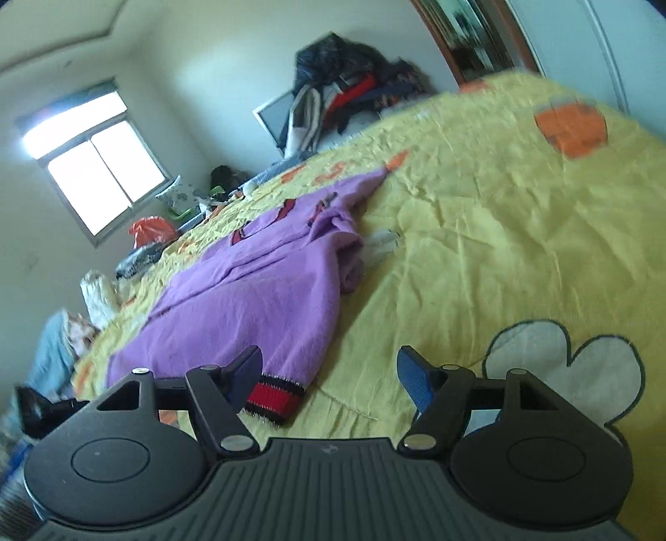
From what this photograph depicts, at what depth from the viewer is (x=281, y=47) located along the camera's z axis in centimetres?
214.6

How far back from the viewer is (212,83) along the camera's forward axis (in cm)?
251.3

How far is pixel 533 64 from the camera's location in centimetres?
95.3

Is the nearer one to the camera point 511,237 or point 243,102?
point 511,237

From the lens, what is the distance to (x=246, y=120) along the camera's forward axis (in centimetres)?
274.2

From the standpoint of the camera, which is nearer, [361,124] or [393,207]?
[393,207]

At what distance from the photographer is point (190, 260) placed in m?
0.743

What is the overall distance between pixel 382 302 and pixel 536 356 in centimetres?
11.2

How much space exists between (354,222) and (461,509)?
1.006ft

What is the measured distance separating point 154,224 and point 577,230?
2.093 m

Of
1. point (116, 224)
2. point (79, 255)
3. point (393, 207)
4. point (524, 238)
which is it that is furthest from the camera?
point (116, 224)

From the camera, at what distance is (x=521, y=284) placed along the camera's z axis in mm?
149

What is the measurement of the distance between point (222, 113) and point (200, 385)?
3.340 meters

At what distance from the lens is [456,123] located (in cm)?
44.3

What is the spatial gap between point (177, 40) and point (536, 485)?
3.679m

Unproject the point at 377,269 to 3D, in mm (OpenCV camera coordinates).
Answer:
(37, -7, 244)

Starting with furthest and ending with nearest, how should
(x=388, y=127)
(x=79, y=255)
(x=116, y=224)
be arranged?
1. (x=116, y=224)
2. (x=79, y=255)
3. (x=388, y=127)

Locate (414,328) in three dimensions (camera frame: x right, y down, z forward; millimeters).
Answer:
(49, 29, 176)

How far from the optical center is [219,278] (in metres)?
0.459

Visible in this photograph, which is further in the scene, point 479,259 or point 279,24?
point 279,24

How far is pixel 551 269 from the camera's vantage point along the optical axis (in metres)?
0.141

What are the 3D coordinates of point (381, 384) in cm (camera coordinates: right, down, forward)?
(2.7, 5.7, 15.8)

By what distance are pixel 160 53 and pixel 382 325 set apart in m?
3.753
